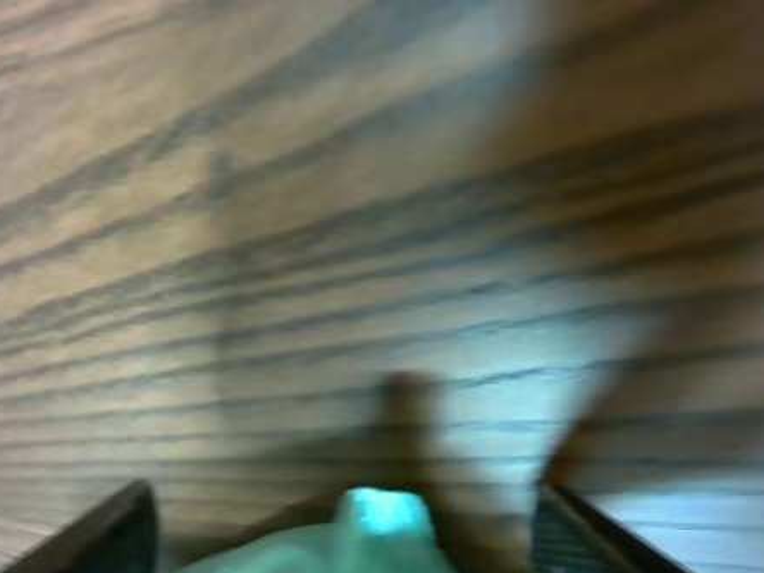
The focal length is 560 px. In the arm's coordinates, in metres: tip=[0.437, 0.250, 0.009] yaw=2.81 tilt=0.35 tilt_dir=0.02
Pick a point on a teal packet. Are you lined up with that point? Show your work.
Teal packet: at (351, 551)
Going straight down, the gripper lands at: (368, 450)
Gap right in the image ≈ 0.001 m
Gap up in the image ≈ -0.020 m
Image right, in the arm's axes = (cos(yaw), sin(yaw)) = (cos(2.81), sin(2.81)) = (-0.946, 0.326)
Image up, in the arm's axes = (-sin(yaw), cos(yaw)) = (-0.326, -0.946)
Move = gap right · image right + gap up · image up = 0.001 · (-0.946, 0.326) + (-0.020) · (-0.326, -0.946) = (0.006, 0.019) m
Target = tip + move = (0.437, 0.250) + (0.006, 0.019) = (0.443, 0.269) m
Distance to move = √(0.006² + 0.019²) = 0.01992 m
Lined up (within 0.02 m)? 0.01992 < 0.02, so yes
